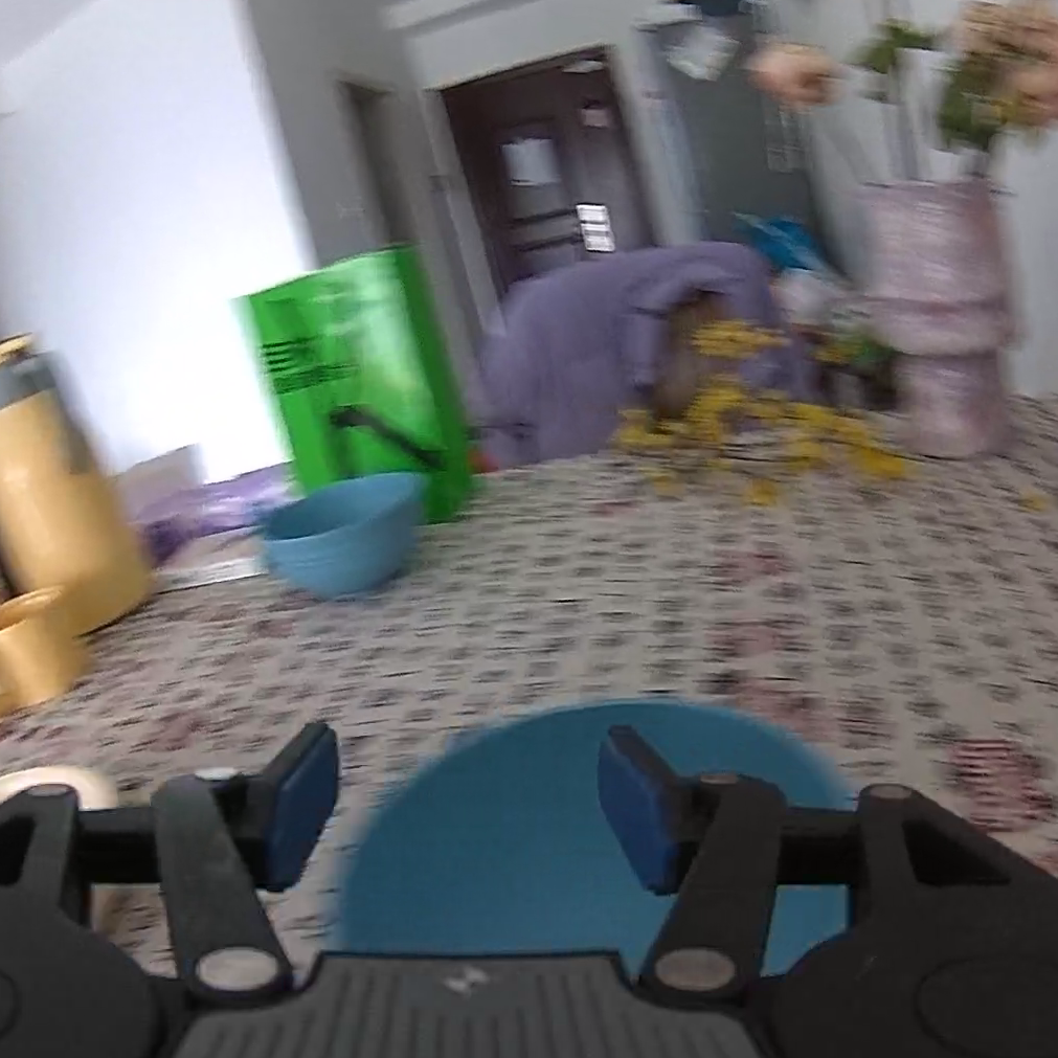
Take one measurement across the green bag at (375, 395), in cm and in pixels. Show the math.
Physical span: about 18.4 cm
Edge pixels: (282, 423), (451, 373)
Span in pixels = sqrt((451 - 282)^2 + (423 - 373)^2) = 176 px
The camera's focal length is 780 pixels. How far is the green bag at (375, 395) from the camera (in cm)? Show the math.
Distance from the camera = focal length * physical span / span in pixels = 780 * 18.4 / 176 = 81.5 cm
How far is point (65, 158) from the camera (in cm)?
292.7
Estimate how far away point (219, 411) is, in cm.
327.6
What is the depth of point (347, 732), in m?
0.47
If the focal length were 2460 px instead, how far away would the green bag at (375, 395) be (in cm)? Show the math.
Distance from the camera = focal length * physical span / span in pixels = 2460 * 18.4 / 176 = 257.2 cm
